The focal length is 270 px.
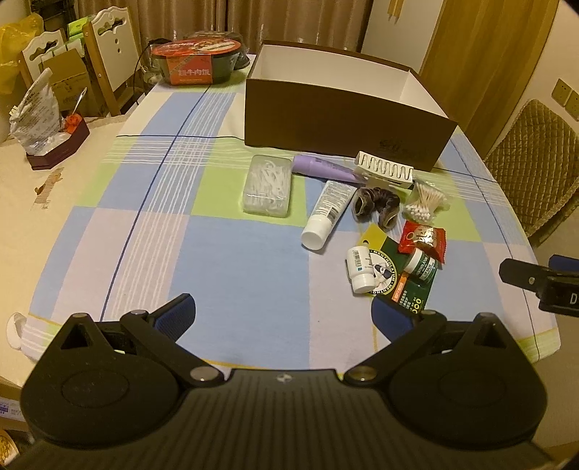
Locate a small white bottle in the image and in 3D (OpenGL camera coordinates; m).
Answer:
[360, 269], at (0.080, -0.040, -0.273)

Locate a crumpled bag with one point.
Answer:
(47,122)

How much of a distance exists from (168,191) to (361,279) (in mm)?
270

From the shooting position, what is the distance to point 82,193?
321mm

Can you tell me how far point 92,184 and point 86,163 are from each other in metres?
0.578

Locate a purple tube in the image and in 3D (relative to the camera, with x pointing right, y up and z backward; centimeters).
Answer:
(320,168), at (5.0, 8.9, -37.1)

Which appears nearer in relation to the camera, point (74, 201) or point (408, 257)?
point (408, 257)

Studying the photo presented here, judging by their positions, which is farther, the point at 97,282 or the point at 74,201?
the point at 74,201

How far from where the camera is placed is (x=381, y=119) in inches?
14.25

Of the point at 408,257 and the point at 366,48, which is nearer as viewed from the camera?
the point at 408,257

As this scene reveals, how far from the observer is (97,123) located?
873 millimetres

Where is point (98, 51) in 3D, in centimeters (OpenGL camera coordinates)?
(-74.7, 72.6, -70.5)

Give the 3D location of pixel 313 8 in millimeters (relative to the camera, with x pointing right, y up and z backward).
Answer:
(167, 1270, -1142)

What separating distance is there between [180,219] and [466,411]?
0.329 meters

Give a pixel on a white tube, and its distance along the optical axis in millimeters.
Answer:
[327, 213], 314 millimeters

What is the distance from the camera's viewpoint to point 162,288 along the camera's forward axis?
261mm

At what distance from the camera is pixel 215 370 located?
2.43 inches

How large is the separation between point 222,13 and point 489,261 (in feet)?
5.471

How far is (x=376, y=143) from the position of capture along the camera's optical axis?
0.401 metres

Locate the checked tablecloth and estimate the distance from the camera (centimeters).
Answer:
(224, 260), 29.1 centimeters

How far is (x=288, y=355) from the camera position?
23.8 cm

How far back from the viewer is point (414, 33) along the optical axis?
706 millimetres

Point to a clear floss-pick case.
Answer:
(267, 184)
